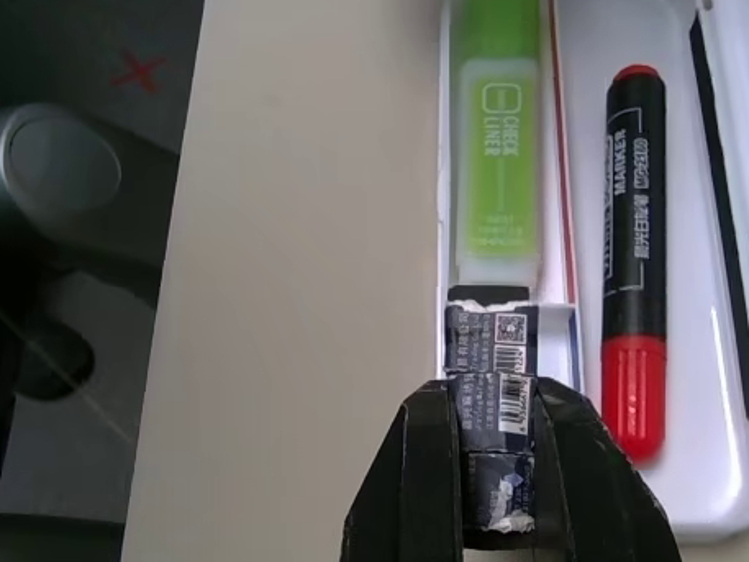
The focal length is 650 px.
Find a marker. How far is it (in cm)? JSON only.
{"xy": [636, 210], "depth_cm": 18.2}
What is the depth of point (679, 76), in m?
0.207
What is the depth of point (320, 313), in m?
0.194
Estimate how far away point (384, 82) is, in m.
0.219
